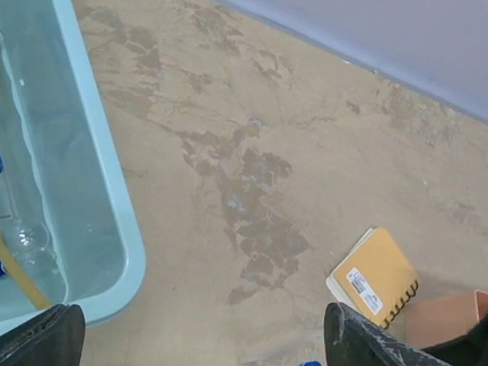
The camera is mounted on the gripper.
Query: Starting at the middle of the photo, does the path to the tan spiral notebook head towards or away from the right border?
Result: Towards
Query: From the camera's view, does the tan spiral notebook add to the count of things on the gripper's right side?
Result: Yes
